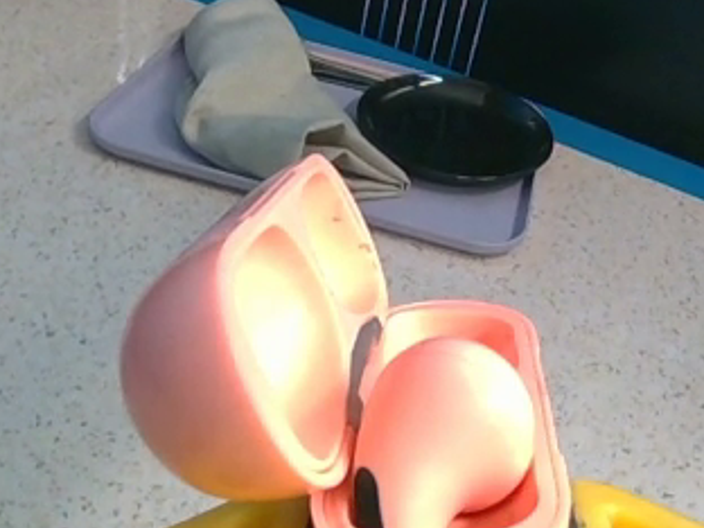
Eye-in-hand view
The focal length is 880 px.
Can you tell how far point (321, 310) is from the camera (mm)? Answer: ~74 mm.
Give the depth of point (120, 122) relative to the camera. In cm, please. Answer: ~62.3 cm.
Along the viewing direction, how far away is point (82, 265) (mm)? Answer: ~515 mm.
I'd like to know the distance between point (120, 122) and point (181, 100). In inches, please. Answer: ~2.0 in.
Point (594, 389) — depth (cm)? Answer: ~49.0 cm.
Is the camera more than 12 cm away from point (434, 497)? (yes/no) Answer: No.
